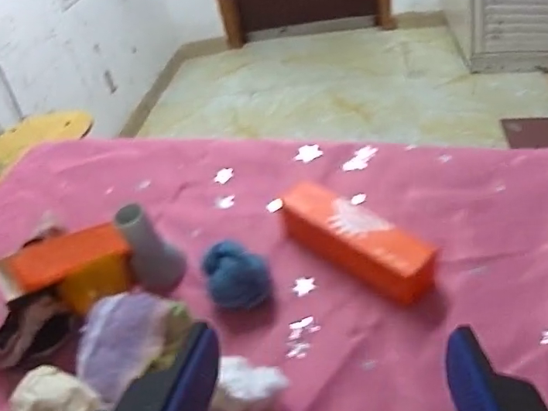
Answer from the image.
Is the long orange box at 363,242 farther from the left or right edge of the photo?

left

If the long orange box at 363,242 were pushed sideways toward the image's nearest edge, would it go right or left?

right

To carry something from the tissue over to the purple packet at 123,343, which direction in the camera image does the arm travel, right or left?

left

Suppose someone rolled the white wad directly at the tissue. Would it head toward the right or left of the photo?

right

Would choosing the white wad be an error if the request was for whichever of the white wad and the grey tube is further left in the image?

no

